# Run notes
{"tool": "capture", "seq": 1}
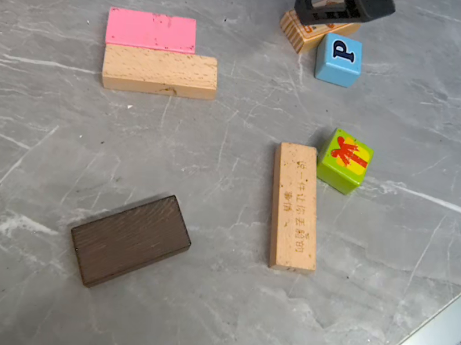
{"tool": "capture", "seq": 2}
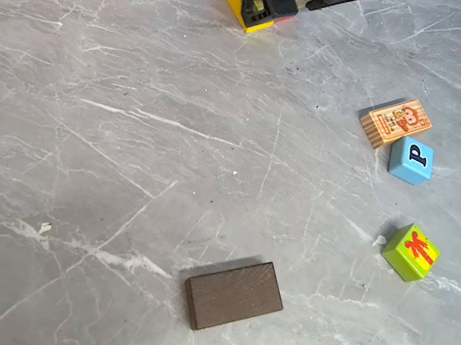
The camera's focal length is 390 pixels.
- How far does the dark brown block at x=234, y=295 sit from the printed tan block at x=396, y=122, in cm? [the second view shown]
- 20.6 centimeters
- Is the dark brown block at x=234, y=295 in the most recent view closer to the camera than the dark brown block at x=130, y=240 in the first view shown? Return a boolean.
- false
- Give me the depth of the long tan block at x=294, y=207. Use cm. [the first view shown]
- 24.0 centimeters
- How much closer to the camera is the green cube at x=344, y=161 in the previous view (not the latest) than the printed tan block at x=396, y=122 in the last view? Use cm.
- 9.3 centimeters
